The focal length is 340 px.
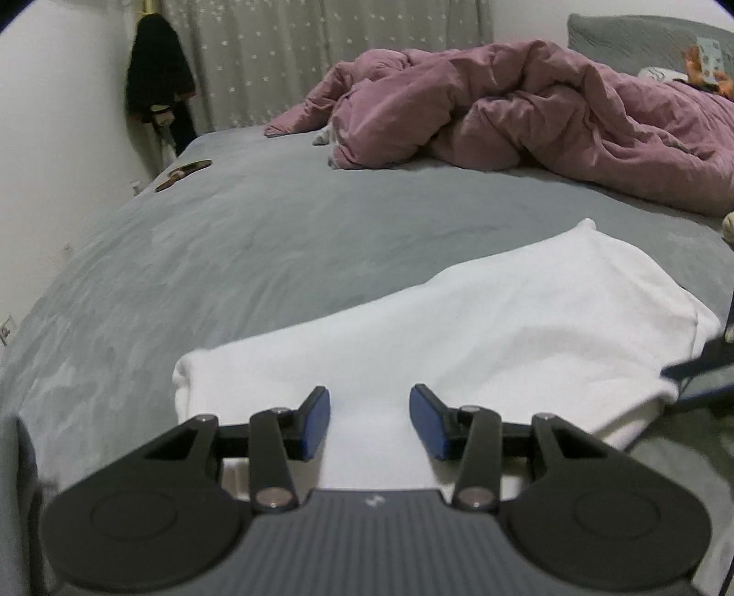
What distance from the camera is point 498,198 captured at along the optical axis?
0.378 m

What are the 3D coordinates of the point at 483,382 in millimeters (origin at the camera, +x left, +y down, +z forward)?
(-54, 34, 163)

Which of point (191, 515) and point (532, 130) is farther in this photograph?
point (532, 130)

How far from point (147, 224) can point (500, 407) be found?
1.773 feet

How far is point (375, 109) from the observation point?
0.485 m

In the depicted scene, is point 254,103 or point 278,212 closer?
point 278,212

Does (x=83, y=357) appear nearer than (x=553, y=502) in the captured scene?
No

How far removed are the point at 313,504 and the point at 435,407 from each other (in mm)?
72

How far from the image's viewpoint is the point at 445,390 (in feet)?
0.527

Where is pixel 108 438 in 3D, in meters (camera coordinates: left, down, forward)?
(0.166, 0.077, 0.154)

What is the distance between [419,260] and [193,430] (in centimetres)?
23.3

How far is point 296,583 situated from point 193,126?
8.620 ft

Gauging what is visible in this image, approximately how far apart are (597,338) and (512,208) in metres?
0.234

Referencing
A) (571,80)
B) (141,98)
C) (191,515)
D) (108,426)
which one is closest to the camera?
(191,515)

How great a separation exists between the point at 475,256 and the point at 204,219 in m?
0.361

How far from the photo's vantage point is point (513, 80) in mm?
392

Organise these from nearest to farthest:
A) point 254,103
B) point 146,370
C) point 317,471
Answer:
point 317,471 → point 146,370 → point 254,103

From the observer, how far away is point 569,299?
19.1 cm

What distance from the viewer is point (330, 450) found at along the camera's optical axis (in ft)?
0.456

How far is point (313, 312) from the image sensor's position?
243mm

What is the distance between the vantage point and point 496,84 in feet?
1.315

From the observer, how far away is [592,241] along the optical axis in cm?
23.2

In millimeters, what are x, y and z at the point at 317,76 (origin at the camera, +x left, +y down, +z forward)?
(401, -1658, 1931)
